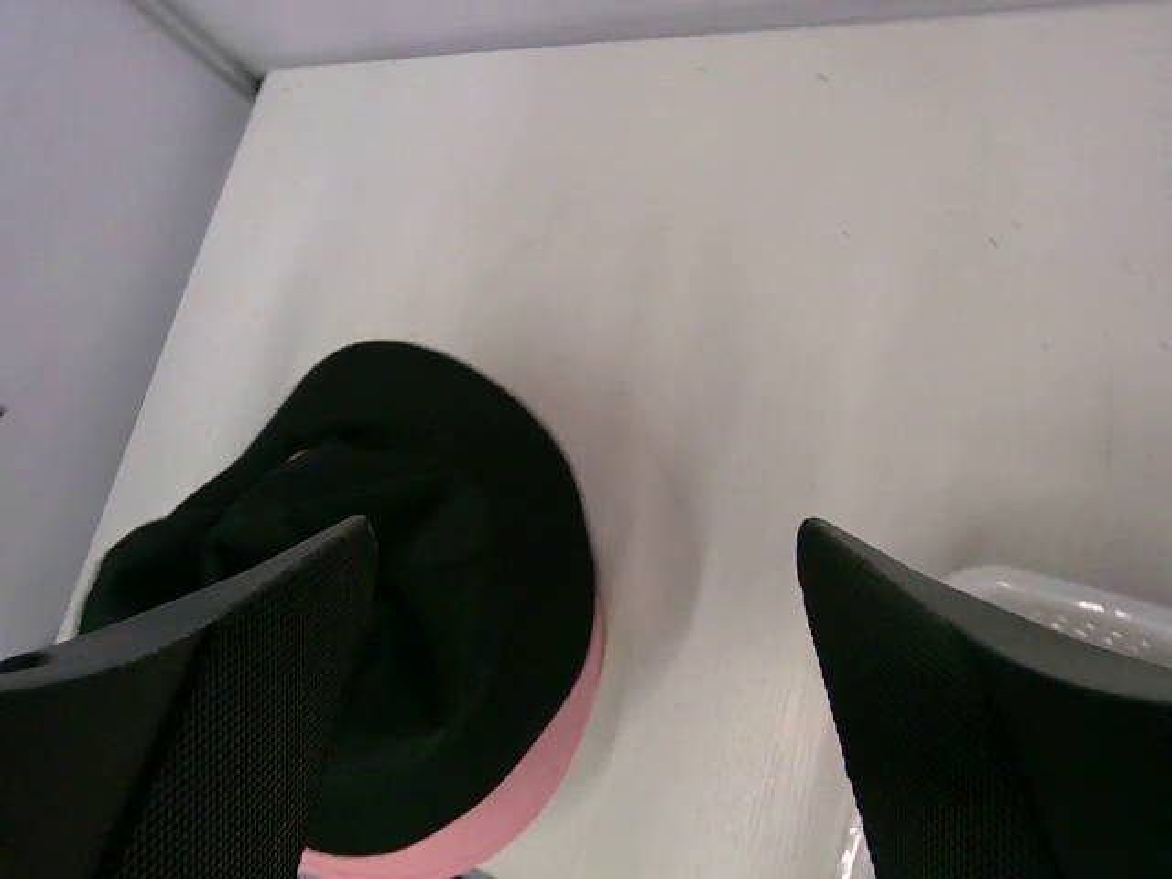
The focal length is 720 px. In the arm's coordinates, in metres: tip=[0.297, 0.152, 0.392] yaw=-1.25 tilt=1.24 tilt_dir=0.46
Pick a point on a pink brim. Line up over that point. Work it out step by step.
Pink brim: at (495, 823)
Where the gripper would land: (794, 639)
Offset right in the picture: about -0.166 m
Offset up in the picture: about -0.106 m
Picture right, in the arm's axes = (cos(yaw), sin(yaw)) = (cos(-1.25), sin(-1.25)) = (0.315, -0.949)
Picture up, in the arm's axes = (-sin(yaw), cos(yaw)) = (0.949, 0.315)
Move = offset right * picture right + offset up * picture up = -0.166 * (0.315, -0.949) + (-0.106) * (0.949, 0.315) = (-0.153, 0.124) m
Target = tip + move = (0.297, 0.152) + (-0.153, 0.124) = (0.144, 0.276) m
Distance to move = sqrt((-0.153)^2 + 0.124^2) = 0.197 m
Lined up already (within 0.02 m)? 0.197 >= 0.02, so no
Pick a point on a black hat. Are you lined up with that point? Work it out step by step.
Black hat: at (392, 434)
Where the gripper would land: (794, 639)
Offset right in the picture: about -0.159 m
Offset up in the picture: about 0.088 m
Picture right, in the arm's axes = (cos(yaw), sin(yaw)) = (cos(-1.25), sin(-1.25)) = (0.315, -0.949)
Picture up, in the arm's axes = (-sin(yaw), cos(yaw)) = (0.949, 0.315)
Move = offset right * picture right + offset up * picture up = -0.159 * (0.315, -0.949) + 0.088 * (0.949, 0.315) = (0.033, 0.179) m
Target = tip + move = (0.297, 0.152) + (0.033, 0.179) = (0.330, 0.331) m
Distance to move = sqrt(0.033^2 + 0.179^2) = 0.182 m
Lined up (within 0.02 m)? 0.182 >= 0.02, so no
